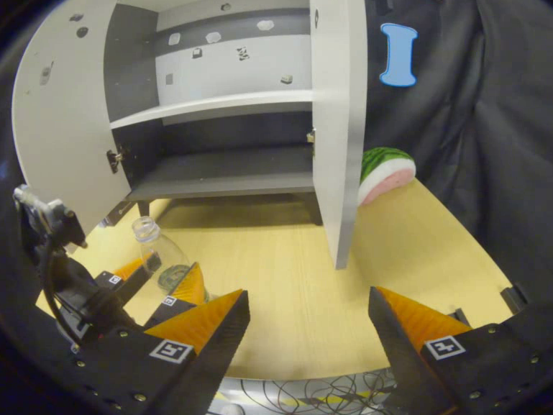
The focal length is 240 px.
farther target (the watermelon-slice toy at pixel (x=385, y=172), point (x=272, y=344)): The watermelon-slice toy at pixel (x=385, y=172).
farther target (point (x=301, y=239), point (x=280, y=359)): Point (x=301, y=239).
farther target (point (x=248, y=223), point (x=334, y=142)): Point (x=248, y=223).
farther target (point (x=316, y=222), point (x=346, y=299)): Point (x=316, y=222).
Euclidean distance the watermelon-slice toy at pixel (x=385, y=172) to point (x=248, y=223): 15 in.
